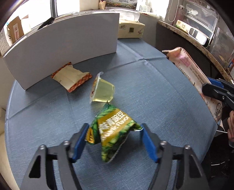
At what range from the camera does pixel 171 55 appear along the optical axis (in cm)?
9.6

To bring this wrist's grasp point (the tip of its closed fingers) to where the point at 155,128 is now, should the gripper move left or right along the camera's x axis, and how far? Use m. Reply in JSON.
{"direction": "right", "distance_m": 0.065}

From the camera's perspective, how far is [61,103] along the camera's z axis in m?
0.140

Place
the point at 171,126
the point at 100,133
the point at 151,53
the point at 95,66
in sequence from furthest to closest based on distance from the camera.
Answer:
1. the point at 151,53
2. the point at 95,66
3. the point at 171,126
4. the point at 100,133

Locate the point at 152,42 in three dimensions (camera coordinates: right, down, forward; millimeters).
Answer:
(277, -445, 534)

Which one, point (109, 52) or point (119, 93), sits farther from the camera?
point (109, 52)

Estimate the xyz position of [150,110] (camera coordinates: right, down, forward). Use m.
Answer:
(0.060, 0.017, 0.145)

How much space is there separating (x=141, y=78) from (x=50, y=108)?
0.192 m

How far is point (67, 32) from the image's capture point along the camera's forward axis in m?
0.120

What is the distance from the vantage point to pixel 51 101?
5.46 inches

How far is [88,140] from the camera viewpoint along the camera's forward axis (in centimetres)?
9.0

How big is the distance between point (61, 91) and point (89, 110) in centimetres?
7.4

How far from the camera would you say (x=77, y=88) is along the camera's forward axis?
0.519 feet

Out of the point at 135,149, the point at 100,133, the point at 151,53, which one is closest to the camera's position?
the point at 100,133

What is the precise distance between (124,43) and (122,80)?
19.5 cm

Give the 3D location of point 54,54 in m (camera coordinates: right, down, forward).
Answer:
(-0.133, -0.103, 0.140)

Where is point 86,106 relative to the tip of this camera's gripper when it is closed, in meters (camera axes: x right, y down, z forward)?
(-0.047, -0.027, 0.011)

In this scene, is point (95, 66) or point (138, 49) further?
point (138, 49)

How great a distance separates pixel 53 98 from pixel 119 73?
0.146 m

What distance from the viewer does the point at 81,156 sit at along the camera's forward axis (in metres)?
0.101

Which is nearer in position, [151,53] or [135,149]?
[135,149]

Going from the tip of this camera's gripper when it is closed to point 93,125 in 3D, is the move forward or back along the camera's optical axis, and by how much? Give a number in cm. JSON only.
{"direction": "back", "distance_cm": 3.3}

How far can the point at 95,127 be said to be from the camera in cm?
9.6

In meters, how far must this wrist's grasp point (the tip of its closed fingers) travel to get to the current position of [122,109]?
0.028

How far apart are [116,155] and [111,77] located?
0.470 ft

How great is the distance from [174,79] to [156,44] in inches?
22.43

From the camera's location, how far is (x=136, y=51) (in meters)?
0.245
